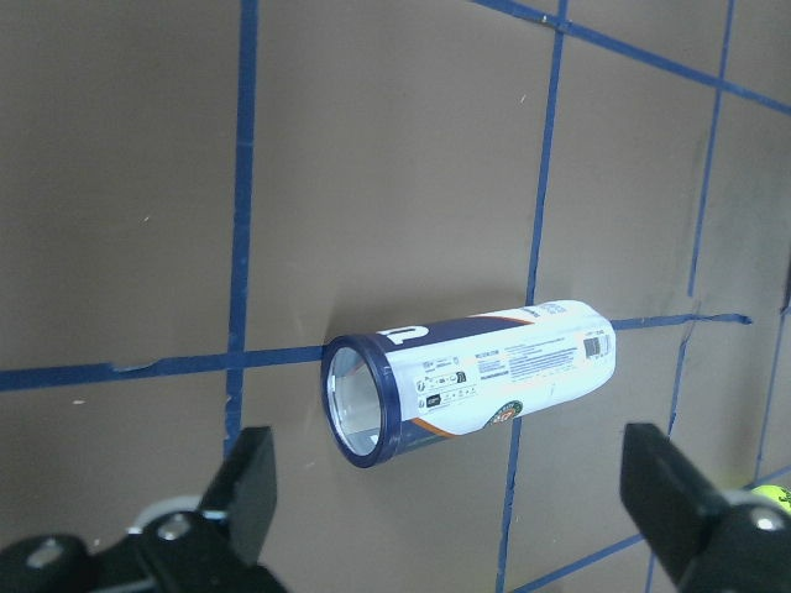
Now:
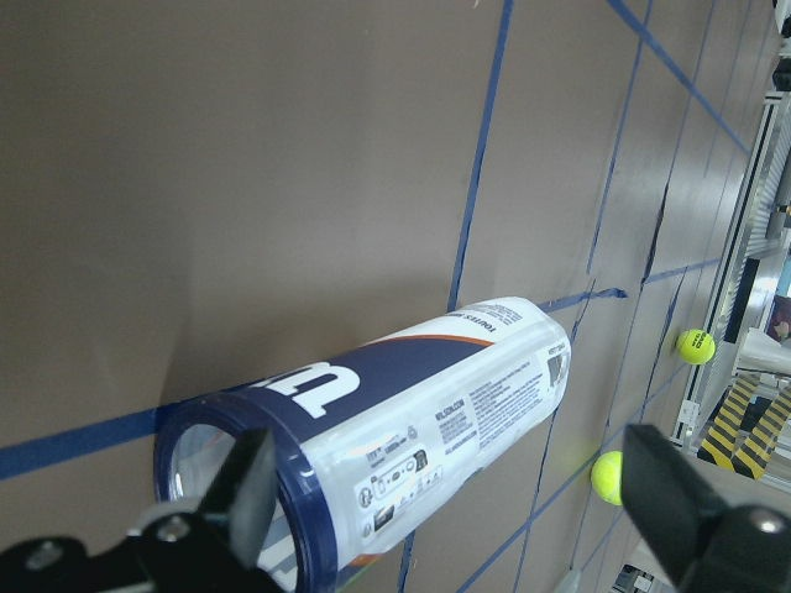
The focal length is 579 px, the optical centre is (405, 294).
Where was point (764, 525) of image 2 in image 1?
on the gripper
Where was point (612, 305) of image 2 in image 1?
[735, 330]
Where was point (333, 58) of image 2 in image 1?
[419, 151]
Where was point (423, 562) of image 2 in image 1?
[527, 520]
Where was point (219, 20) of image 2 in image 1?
[351, 142]
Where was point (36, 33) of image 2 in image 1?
[270, 162]
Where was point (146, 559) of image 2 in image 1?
on the gripper
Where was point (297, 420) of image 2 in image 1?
[386, 344]
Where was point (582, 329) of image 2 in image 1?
[694, 348]
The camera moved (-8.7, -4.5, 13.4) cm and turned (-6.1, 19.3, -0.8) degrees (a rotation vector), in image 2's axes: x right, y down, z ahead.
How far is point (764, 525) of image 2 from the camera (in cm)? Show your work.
Match in image 1: it moves with the camera, so can't triangulate
Estimated depth ≈ 9.6 cm
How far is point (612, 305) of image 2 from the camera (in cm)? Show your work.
Match in image 1: (735, 330)
Lens distortion: small
Corrected for the turn = (735, 330) rotated by (6.1, -19.3, 0.8) degrees = (511, 270)
Disparity in x = 511 - 612 = -101 px
Pixels from centre = 511 - 405 = 106 px
Depth = (focal length * move right - pixels from centre * move ahead) / disparity = (579 * (-8.7) - 106 * 13.4) / (-101) = (-5037.3 - 1420.4) / (-101) = -6457.7 / (-101) = 63.9 cm
